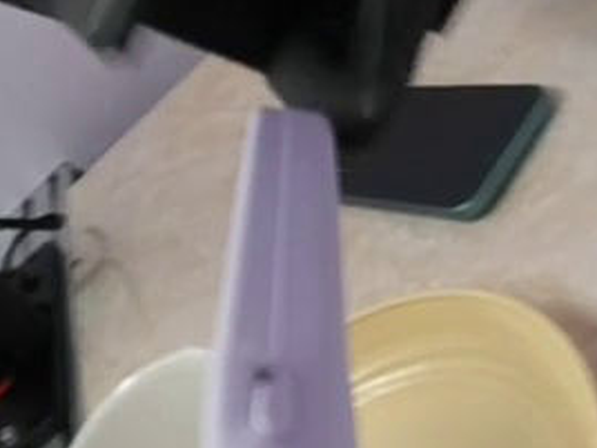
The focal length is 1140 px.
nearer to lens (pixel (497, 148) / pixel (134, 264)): pixel (497, 148)
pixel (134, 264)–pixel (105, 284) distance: 2.5 cm
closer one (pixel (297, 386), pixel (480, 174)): pixel (297, 386)
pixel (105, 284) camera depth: 68.6 cm
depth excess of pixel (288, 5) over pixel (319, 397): 13.7 cm
